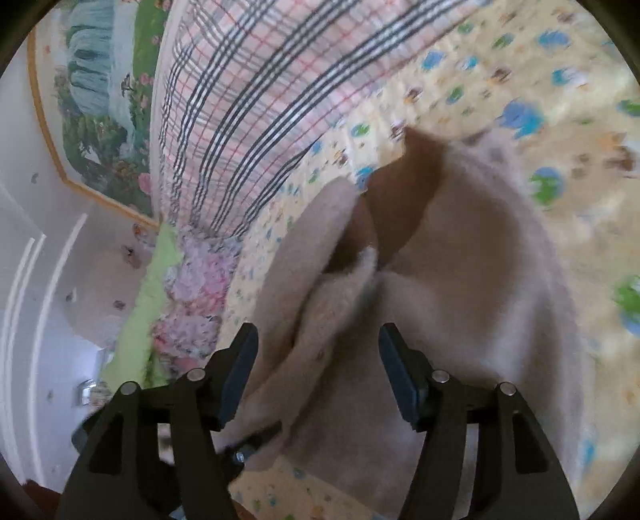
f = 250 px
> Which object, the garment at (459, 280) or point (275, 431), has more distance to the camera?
Point (275, 431)
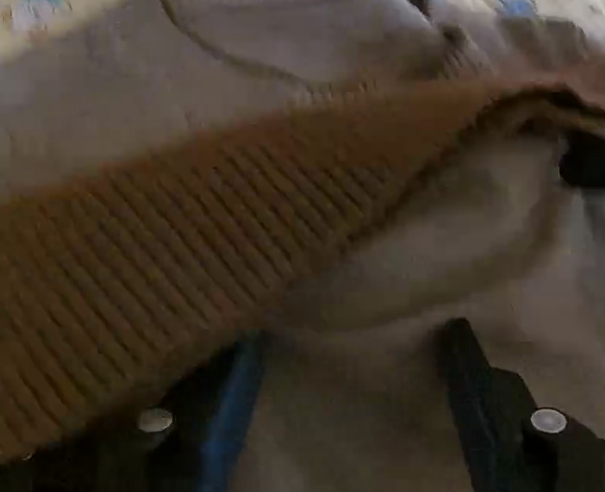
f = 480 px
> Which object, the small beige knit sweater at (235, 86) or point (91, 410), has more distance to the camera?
The small beige knit sweater at (235, 86)
